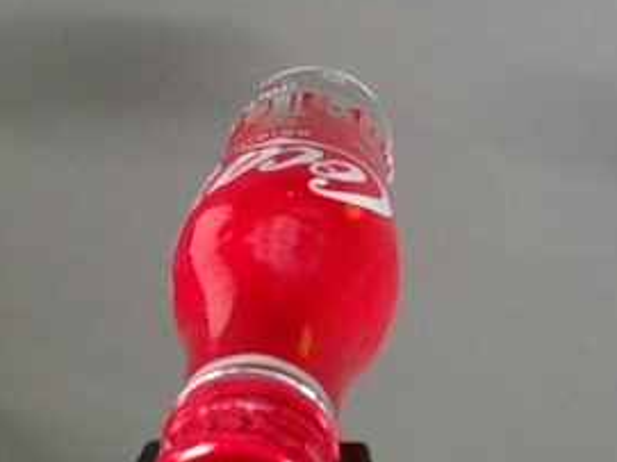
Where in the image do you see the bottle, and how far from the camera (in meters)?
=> (288, 283), 0.15 m
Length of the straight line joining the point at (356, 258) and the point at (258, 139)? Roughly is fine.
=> 0.05 m
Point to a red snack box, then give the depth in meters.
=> I don't see a red snack box.
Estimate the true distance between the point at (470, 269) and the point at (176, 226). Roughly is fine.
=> 0.18 m
